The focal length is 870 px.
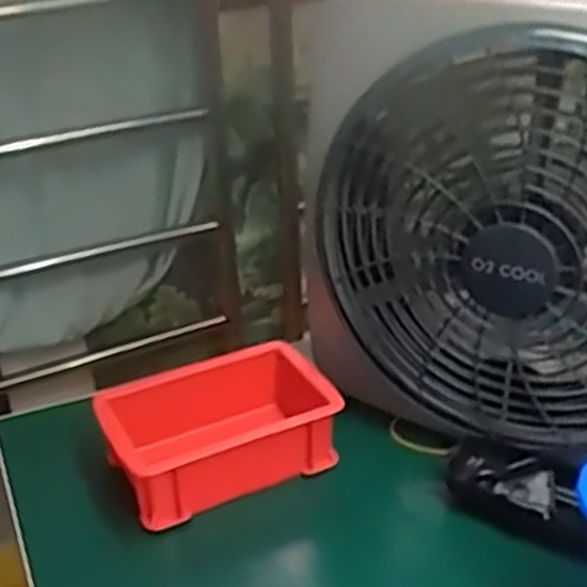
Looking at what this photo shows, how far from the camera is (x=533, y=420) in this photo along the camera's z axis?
1.971 ft

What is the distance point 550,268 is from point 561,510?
0.511ft

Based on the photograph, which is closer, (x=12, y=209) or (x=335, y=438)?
(x=335, y=438)

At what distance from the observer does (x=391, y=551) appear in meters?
0.586

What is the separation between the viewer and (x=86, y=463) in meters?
0.634

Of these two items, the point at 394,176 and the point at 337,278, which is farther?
the point at 337,278

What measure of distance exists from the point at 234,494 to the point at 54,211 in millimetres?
1038

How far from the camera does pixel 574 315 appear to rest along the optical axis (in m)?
0.527

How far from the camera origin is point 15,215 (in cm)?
145.8

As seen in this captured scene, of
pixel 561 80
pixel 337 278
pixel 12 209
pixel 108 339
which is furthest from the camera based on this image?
pixel 108 339

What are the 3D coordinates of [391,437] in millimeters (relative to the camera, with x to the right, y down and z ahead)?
(70, 103, 616)

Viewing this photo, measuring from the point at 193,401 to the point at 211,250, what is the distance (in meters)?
1.024

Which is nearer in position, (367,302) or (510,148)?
(510,148)

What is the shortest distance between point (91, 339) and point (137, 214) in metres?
0.253

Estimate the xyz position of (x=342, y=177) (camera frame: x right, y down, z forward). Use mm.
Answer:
(32, -76, 571)

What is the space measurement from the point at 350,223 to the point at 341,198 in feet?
0.057

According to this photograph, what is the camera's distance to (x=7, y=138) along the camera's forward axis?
140.9 centimetres

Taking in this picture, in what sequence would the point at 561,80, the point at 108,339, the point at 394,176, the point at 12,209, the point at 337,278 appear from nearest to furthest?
1. the point at 561,80
2. the point at 394,176
3. the point at 337,278
4. the point at 12,209
5. the point at 108,339

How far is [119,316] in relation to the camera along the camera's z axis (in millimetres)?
1642

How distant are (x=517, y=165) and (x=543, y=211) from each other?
0.113ft

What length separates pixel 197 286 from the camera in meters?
1.717

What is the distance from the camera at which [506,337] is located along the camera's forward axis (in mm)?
557

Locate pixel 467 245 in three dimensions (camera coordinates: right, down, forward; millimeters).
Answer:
(105, -29, 527)
